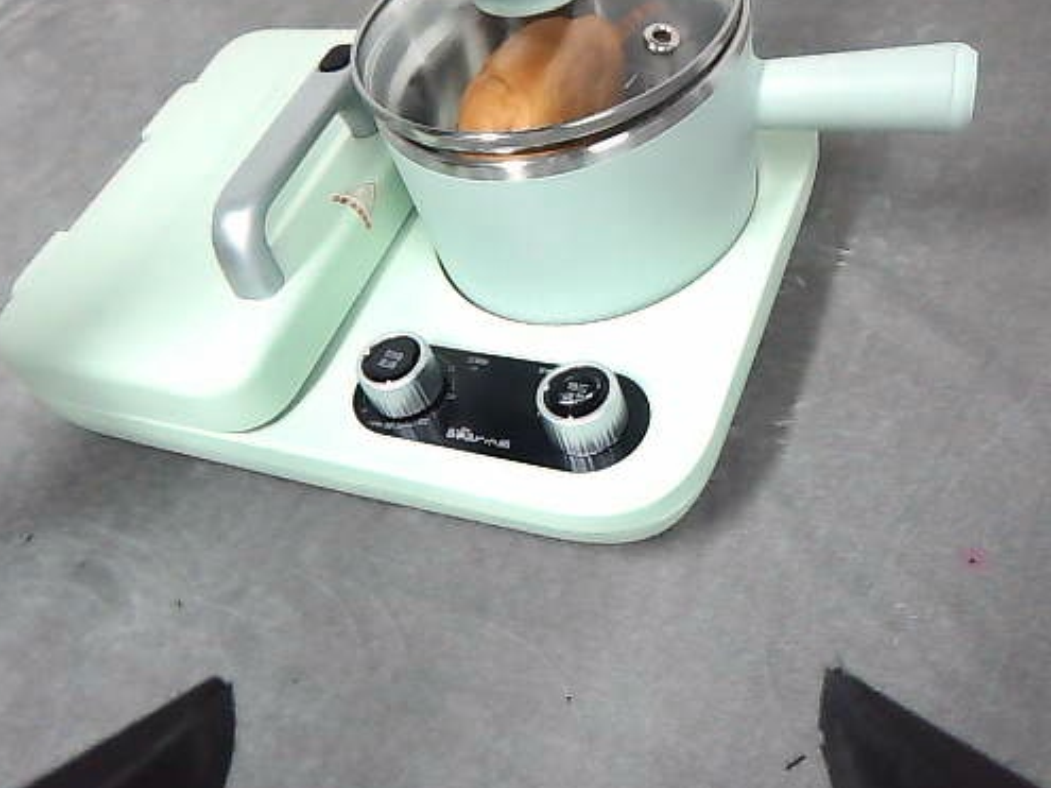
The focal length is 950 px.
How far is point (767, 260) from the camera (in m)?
0.407
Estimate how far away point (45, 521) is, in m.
0.503
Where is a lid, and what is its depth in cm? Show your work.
Location: (455, 75)
Edge pixels: (355, 62), (714, 62)
Size in the image = 714 - 355 = 359 px
True size: about 14.6 cm
Depth = focal length * true size / size in the image = 950 * 14.6 / 359 = 38.6 cm
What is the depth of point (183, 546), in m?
0.468
